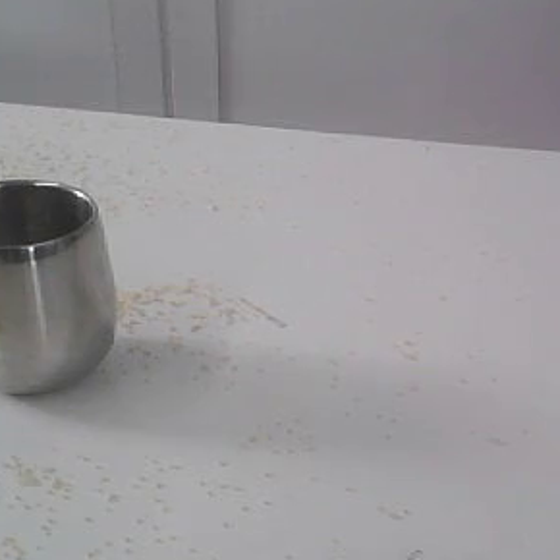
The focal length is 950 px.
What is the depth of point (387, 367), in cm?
46.6
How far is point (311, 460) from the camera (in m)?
0.407
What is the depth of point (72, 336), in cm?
41.8
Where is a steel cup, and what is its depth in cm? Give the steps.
Location: (20, 282)
Edge pixels: (5, 180), (38, 393)
Size in the image = sqrt((38 - 5)^2 + (393 - 180)^2) = 216 px
True size ≈ 9.7 cm
Depth = focal length * true size / size in the image = 950 * 9.7 / 216 = 42.7 cm
